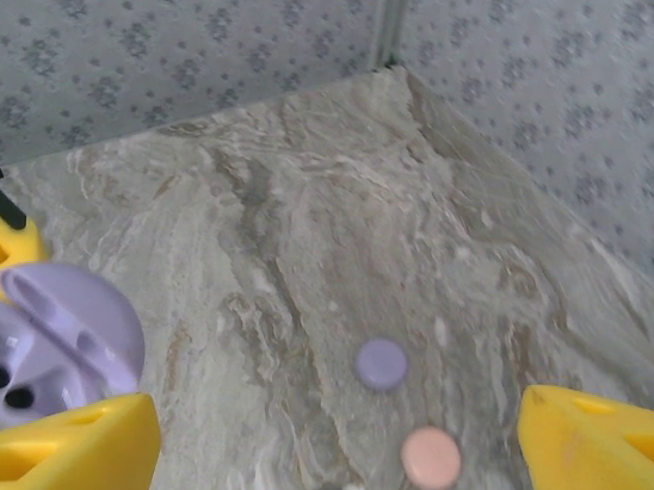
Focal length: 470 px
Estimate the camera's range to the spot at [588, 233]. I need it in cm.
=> 57.8 cm
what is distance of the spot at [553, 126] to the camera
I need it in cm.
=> 59.2 cm
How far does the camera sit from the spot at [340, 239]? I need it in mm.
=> 545 mm
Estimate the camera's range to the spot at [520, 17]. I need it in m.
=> 0.575 m
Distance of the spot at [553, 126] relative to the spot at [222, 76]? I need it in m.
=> 0.476 m
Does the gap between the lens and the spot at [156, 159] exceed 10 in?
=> yes
